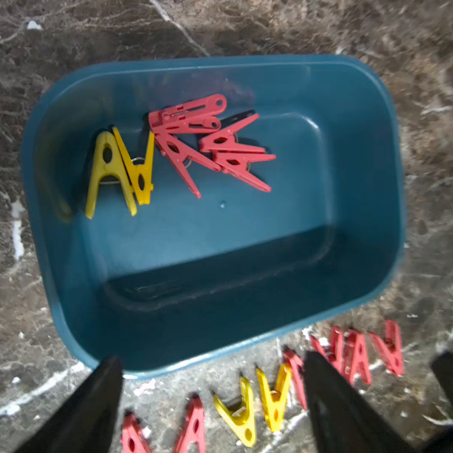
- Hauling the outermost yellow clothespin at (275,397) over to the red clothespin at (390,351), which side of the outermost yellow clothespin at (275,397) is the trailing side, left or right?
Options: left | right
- left
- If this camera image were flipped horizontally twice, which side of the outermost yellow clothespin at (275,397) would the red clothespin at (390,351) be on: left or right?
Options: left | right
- right
